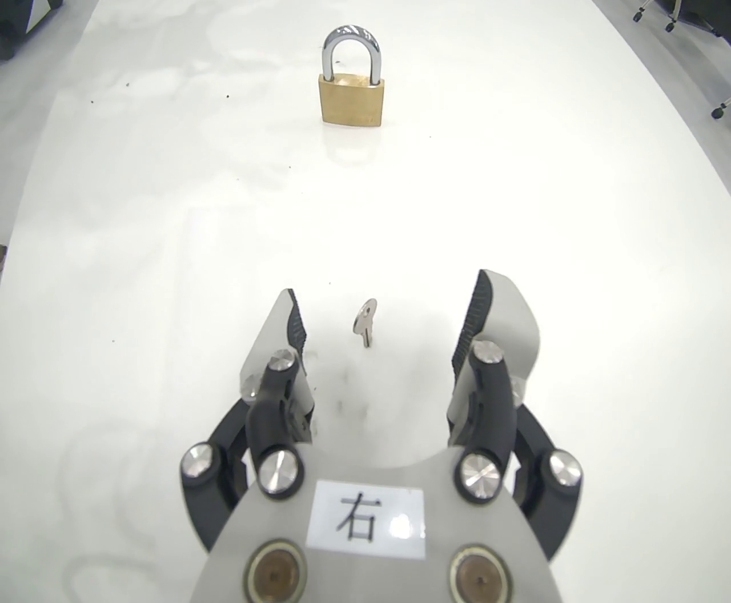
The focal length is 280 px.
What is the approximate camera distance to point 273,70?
22.3 centimetres

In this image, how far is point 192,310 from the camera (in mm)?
154

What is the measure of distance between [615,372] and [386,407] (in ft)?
0.465

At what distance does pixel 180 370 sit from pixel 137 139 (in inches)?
7.13

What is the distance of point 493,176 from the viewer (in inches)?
7.95

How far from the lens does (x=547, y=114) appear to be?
229 millimetres

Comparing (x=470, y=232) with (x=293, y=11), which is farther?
(x=293, y=11)

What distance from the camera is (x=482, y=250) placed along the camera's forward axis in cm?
18.1

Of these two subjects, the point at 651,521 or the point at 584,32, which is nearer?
the point at 651,521

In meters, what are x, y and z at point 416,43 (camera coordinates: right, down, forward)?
(0.039, -0.229, 0.247)

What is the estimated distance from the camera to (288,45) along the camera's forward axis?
23.5 cm

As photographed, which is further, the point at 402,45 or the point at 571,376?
the point at 402,45

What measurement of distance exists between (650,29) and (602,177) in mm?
3252

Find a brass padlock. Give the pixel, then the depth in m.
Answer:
[351, 97], 0.188 m

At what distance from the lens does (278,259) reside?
6.62 inches

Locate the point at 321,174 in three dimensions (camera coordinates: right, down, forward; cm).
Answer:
(-3.7, -8.0, 19.1)

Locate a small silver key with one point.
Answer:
(365, 322)

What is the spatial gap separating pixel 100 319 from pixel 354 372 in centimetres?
15.5

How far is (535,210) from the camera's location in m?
0.195
